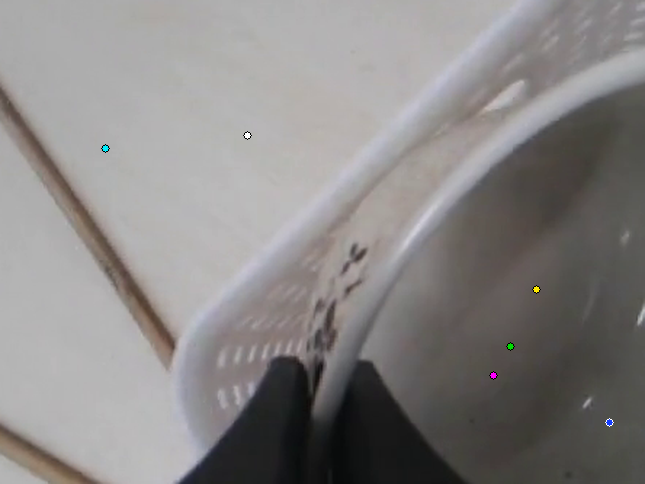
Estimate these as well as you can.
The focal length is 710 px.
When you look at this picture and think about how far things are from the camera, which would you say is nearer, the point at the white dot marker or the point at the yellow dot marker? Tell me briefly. I'd say the point at the yellow dot marker.
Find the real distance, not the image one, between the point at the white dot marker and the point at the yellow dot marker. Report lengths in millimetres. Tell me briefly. About 99 millimetres apart.
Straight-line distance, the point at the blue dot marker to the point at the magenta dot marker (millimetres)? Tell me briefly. Best guess: 28 millimetres.
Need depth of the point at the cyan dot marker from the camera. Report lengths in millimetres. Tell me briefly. Its depth is about 238 millimetres.
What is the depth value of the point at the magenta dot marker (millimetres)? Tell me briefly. The point at the magenta dot marker sits about 183 millimetres away.
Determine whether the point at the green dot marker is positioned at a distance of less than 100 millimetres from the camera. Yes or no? no
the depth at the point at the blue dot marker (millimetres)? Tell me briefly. About 175 millimetres from the camera.
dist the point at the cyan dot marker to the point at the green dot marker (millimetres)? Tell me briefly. ~144 millimetres
